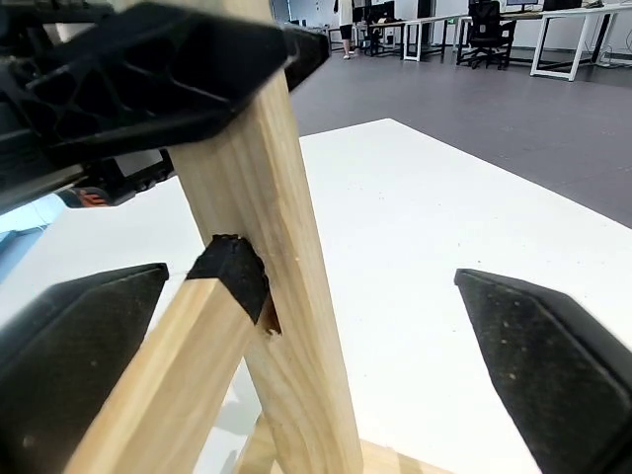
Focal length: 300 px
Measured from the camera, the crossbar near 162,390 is 5.8 cm away.
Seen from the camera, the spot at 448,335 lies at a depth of 23.3 cm.
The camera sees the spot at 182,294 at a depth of 7.1 cm.
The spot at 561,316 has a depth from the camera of 6.5 cm.
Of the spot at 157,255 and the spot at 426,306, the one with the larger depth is the spot at 157,255.
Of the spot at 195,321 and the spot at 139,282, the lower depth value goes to the spot at 195,321.
